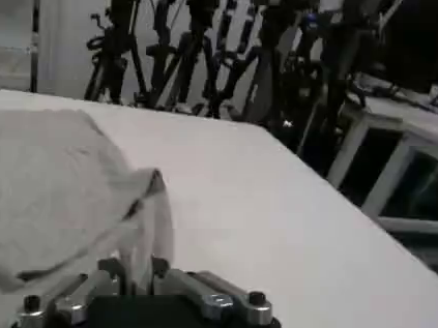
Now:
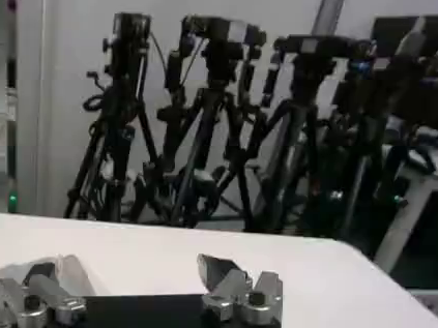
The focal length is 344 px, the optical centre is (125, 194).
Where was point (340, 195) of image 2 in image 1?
[289, 123]
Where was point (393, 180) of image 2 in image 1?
[337, 116]
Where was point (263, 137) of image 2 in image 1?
[237, 78]
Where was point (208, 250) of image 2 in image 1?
[166, 119]
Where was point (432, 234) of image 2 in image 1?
[375, 171]
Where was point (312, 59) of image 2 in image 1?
[278, 11]
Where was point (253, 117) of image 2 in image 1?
[229, 62]
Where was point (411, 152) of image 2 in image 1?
[348, 91]
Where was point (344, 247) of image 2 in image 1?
[257, 128]
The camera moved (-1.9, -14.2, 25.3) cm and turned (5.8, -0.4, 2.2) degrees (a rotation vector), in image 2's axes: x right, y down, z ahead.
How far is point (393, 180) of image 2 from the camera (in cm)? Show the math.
Same point in image 1: (337, 116)
Lens distortion: too large to triangulate
Depth ~ 97.6 cm
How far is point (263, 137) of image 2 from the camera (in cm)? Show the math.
Same point in image 1: (237, 78)
Lens distortion: small
Without the rotation = (237, 78) rotated by (-5.8, 0.4, -2.2) degrees = (233, 111)
Shift in x = 233 - 263 = -30 px
Pixels from centre = 233 - 125 = 108 px
Depth = (focal length * move right - pixels from centre * move ahead) / shift = (344 * (-1.9) - 108 * 25.3) / (-30) = (-653.6 - 2732.4) / (-30) = -3386 / (-30) = 112.9 cm
